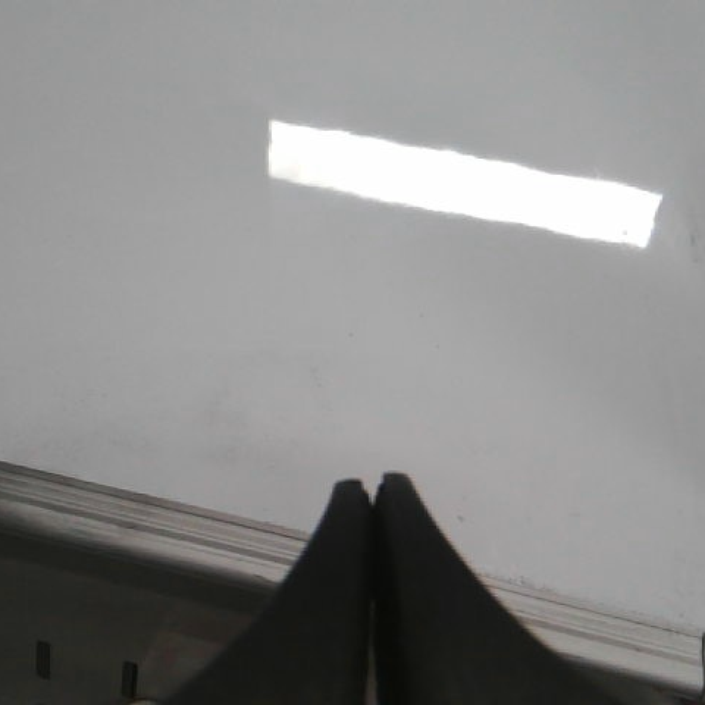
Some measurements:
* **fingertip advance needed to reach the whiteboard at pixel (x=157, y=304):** 150 millimetres
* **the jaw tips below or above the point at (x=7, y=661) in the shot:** above
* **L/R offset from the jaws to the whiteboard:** 77 millimetres to the left
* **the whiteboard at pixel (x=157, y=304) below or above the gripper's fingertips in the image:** above
